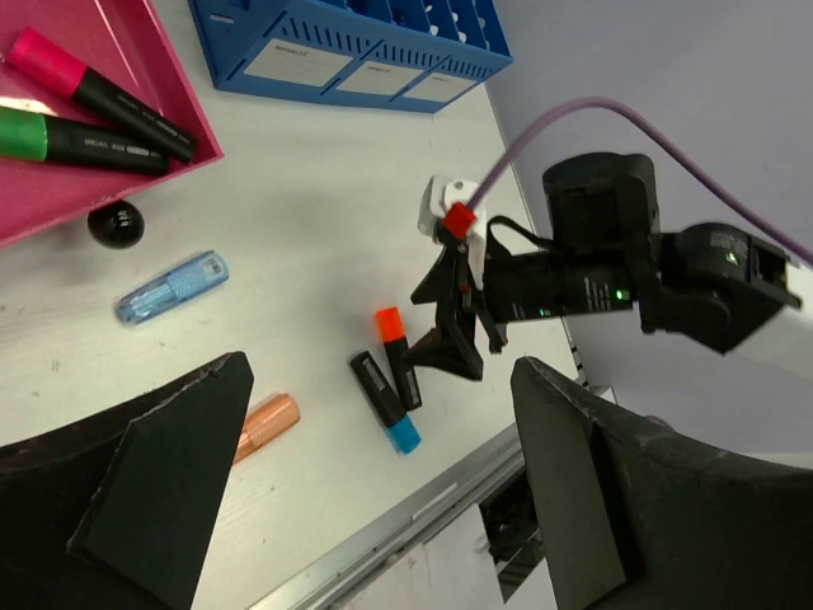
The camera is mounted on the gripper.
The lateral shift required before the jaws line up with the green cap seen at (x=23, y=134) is 20 cm left.
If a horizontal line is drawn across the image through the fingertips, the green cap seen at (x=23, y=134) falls above it.
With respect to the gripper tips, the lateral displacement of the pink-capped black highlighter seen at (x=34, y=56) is 19 cm left.
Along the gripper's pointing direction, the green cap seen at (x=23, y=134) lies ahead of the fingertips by 16 cm.
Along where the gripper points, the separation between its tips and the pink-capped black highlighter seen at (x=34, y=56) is 19 cm.
